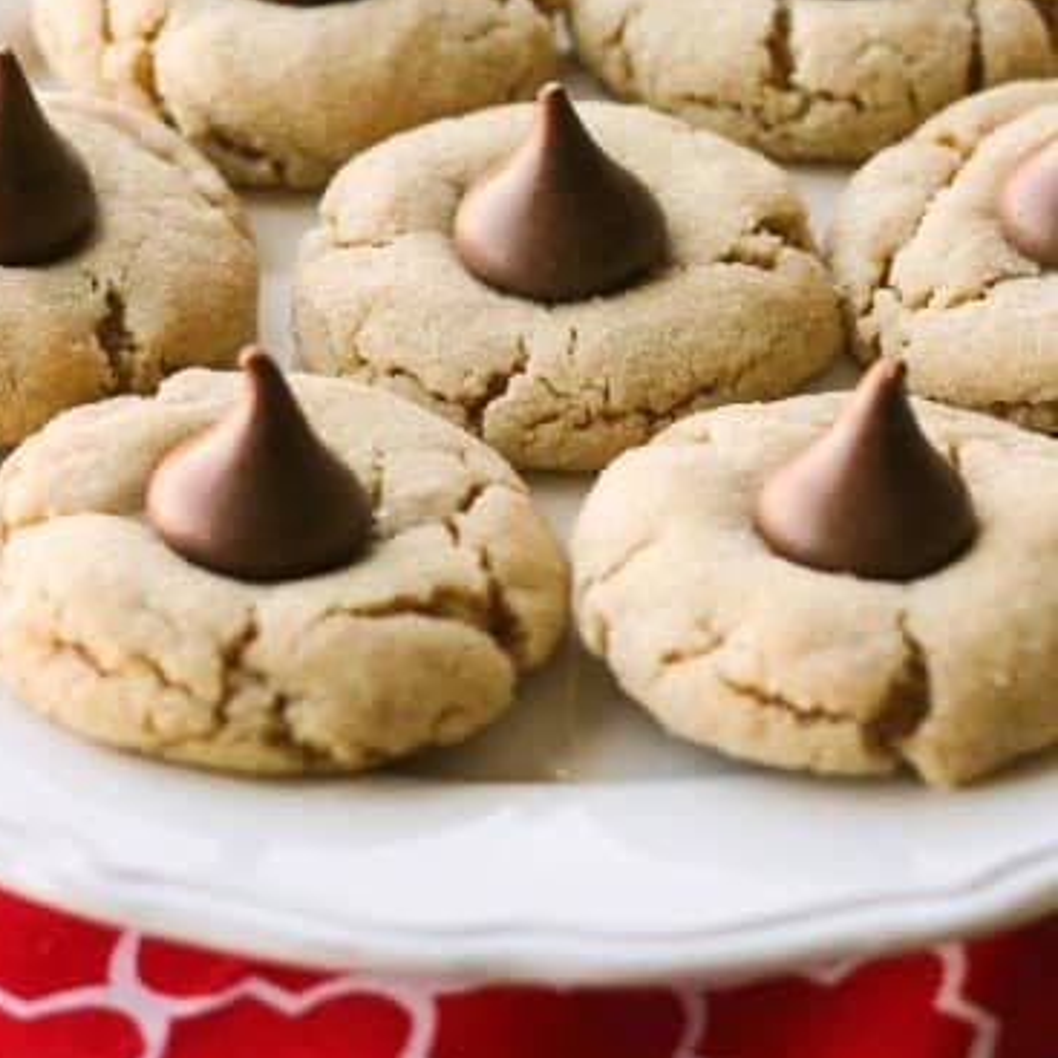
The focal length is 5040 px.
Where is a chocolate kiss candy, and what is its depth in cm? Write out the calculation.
Location: (260, 488)
Endpoints: (188, 436), (350, 563)
Span in pixels = sqrt((350 - 188)^2 + (563 - 436)^2) = 206 px
Physical span: about 2.1 cm
Distance = focal length * physical span / span in pixels = 5040 * 2.1 / 206 = 51.4 cm
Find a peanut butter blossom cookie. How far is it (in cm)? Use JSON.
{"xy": [258, 572], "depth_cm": 51.8}
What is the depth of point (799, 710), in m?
0.512
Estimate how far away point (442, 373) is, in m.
0.548
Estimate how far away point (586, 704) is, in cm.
53.0
